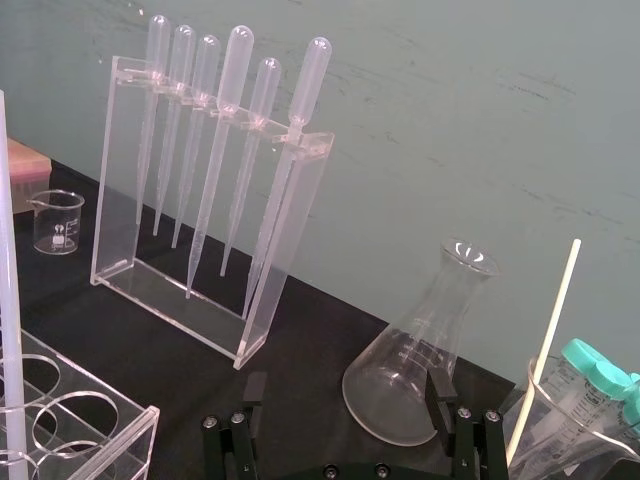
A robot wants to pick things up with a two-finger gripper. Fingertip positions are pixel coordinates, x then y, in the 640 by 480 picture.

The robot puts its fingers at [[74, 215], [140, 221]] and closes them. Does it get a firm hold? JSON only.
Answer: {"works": false, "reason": "finger_hits_object"}

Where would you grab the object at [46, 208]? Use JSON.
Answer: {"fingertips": [[15, 227], [95, 229]]}

